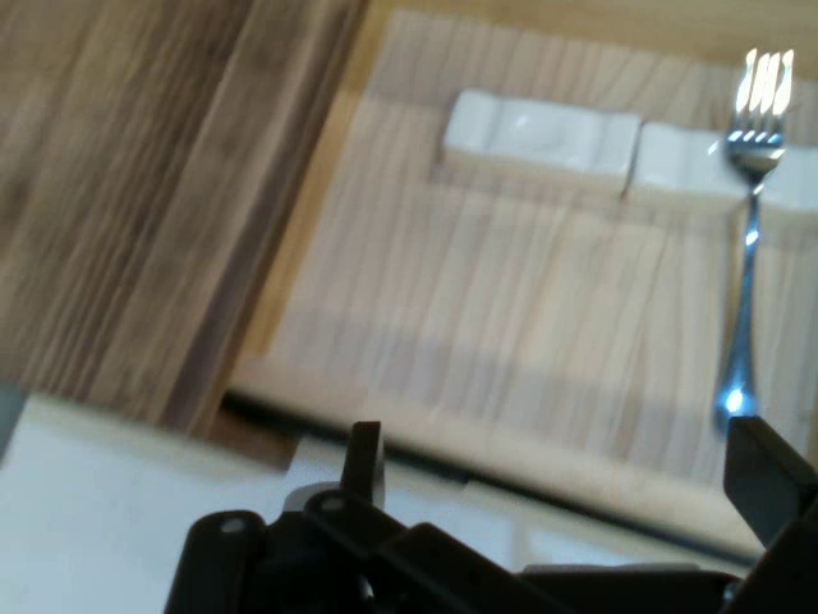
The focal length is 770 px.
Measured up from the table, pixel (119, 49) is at 0.0 inches.
